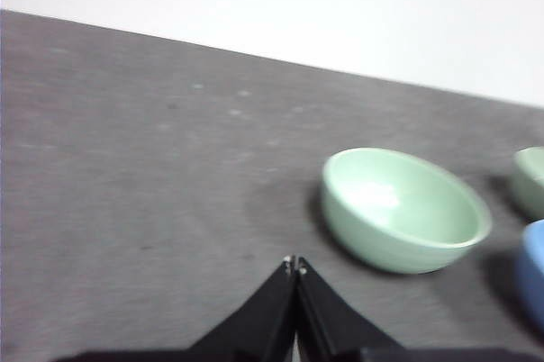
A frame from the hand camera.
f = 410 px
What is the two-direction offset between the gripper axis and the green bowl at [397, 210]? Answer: right 0.099m; down 0.088m
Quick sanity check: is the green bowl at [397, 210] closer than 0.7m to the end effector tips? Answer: yes
